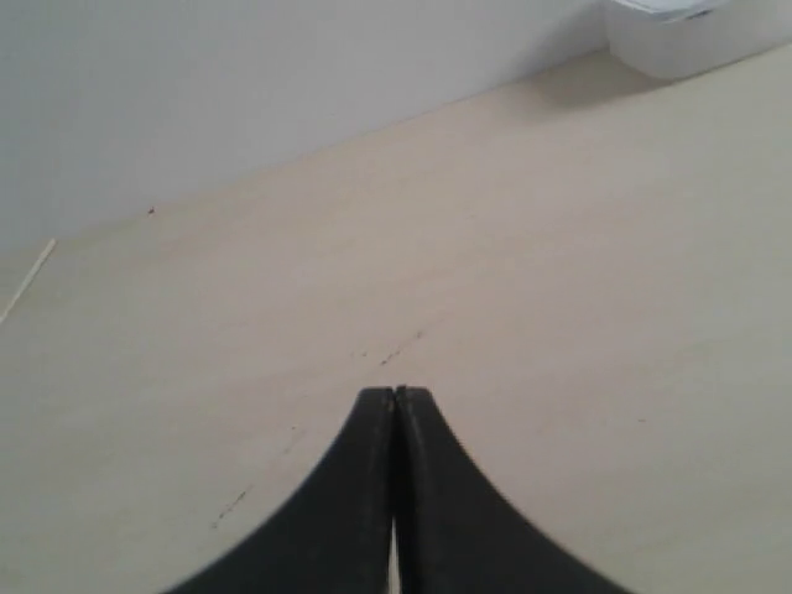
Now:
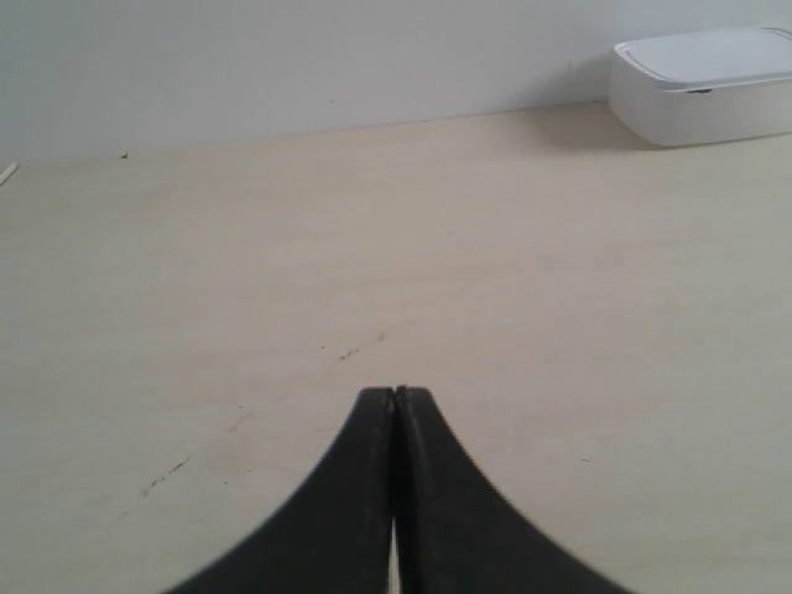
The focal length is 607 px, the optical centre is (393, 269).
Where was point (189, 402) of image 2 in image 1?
[244, 432]
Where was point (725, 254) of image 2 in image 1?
[757, 175]
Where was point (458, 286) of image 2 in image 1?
[485, 267]
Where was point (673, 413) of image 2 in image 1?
[727, 351]
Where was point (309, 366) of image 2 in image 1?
[352, 375]
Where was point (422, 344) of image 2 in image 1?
[458, 332]
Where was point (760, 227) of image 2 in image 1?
[789, 139]
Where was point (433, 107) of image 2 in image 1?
[433, 95]
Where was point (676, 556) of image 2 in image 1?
[751, 497]
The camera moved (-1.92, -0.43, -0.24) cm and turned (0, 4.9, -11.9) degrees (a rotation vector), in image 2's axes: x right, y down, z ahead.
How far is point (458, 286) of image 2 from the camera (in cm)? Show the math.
Match in image 1: (485, 267)
Lens distortion: small
Corrected for the turn = (485, 267) rotated by (0, -4.9, 11.9) degrees = (431, 281)
Shift in x = 431 - 458 = -27 px
Pixels from centre = 431 - 393 = 38 px
Depth = (focal length × move right - pixels from centre × move ahead) / shift = (607 × (-1.92) - 38 × (-0.24)) / (-27) = (-1165.44 - (-9.12)) / (-27) = -1156.32 / (-27) = 42.8 cm
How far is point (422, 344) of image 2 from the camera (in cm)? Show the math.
Match in image 1: (458, 332)
Lens distortion: small
Corrected for the turn = (458, 332) rotated by (0, -4.9, 11.9) degrees = (392, 338)
Shift in x = 392 - 422 = -30 px
Pixels from centre = 392 - 393 = -1 px
Depth = (focal length × move right - pixels from centre × move ahead) / shift = (607 × (-1.92) - (-1) × (-0.24)) / (-30) = (-1165.44 - 0.24) / (-30) = -1165.68 / (-30) = 38.9 cm
